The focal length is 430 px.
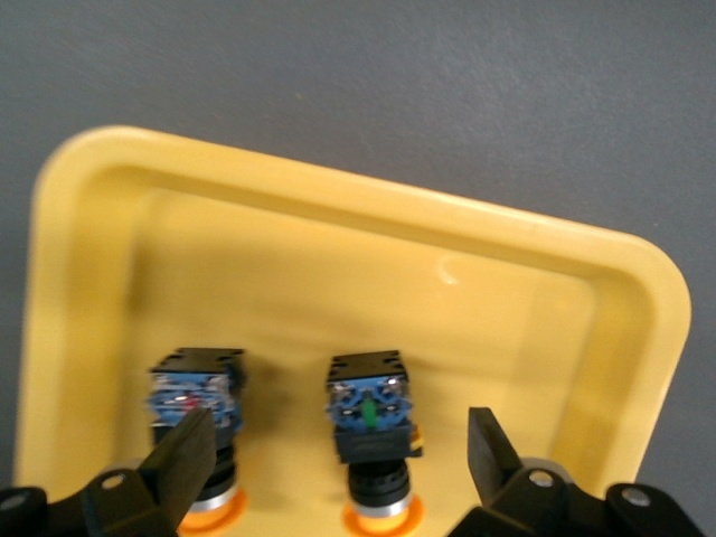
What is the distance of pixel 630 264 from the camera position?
0.174 m

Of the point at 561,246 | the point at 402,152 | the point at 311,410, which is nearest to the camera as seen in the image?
the point at 561,246

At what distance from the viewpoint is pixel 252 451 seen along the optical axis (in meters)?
0.219

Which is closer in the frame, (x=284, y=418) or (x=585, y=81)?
(x=585, y=81)

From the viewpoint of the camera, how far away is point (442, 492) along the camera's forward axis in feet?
0.732

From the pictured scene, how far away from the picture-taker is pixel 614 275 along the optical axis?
0.183 metres

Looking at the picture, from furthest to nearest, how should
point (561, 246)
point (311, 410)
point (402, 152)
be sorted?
1. point (311, 410)
2. point (402, 152)
3. point (561, 246)

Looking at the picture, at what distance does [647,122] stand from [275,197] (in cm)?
16.6

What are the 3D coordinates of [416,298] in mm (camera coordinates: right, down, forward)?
(26, 13, 204)

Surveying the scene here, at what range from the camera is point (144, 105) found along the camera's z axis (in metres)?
0.191

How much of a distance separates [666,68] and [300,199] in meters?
0.168

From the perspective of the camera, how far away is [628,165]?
0.635ft

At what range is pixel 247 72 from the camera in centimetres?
18.8

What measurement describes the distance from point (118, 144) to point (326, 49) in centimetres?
9.4

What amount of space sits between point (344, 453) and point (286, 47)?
0.573 ft

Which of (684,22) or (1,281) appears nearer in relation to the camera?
(684,22)

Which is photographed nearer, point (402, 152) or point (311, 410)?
point (402, 152)

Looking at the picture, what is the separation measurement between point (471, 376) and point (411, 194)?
0.322 ft

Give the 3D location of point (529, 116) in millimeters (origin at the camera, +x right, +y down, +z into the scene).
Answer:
(75, -68, 190)

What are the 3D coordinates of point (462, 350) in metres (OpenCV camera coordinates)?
(0.049, 0.039, 0.209)

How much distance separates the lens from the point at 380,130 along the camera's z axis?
0.192 m

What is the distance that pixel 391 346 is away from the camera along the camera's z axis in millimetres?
209

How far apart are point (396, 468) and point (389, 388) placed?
38 millimetres
